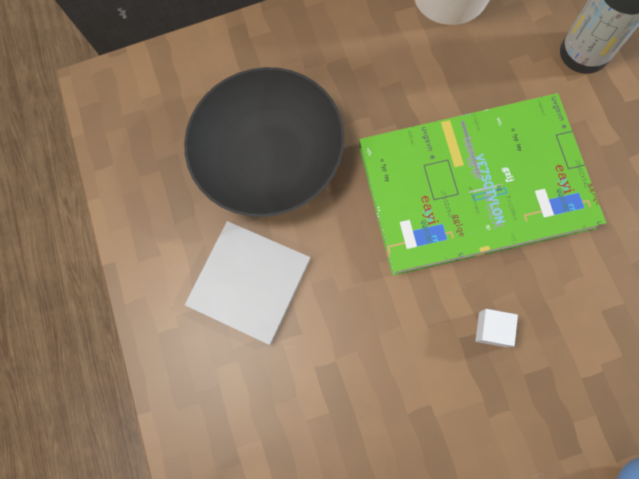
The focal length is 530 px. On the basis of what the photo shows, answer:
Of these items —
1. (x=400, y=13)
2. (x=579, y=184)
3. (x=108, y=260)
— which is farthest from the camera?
(x=400, y=13)

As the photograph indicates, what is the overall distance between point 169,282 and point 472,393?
0.327 m

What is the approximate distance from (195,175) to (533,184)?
34.3 centimetres

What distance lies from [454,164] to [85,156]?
0.409 m

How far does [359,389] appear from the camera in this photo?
52.6 cm

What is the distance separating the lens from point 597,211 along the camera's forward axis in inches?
20.85

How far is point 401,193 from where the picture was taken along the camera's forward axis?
21.54 inches

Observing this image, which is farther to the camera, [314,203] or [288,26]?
[288,26]

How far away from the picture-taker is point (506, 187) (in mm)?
542

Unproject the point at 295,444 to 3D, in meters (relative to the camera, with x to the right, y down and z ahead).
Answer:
(-0.023, 0.199, 0.517)

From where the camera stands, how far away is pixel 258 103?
0.592 metres

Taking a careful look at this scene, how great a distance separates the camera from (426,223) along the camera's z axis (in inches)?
21.18

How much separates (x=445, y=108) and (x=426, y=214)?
0.440 feet

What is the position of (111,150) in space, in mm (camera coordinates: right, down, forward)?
(-236, -101, 606)

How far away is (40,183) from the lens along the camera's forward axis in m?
1.546

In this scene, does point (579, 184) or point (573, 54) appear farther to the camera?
point (573, 54)

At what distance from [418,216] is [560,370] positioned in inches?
7.95

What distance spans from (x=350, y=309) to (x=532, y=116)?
277 mm

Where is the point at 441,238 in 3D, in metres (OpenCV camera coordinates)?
(0.122, -0.001, 0.533)

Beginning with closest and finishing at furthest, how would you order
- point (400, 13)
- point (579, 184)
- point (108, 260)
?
point (579, 184), point (108, 260), point (400, 13)

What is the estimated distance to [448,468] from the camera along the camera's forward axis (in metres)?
0.503

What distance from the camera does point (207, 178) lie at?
56.1cm

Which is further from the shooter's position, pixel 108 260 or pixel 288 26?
pixel 288 26
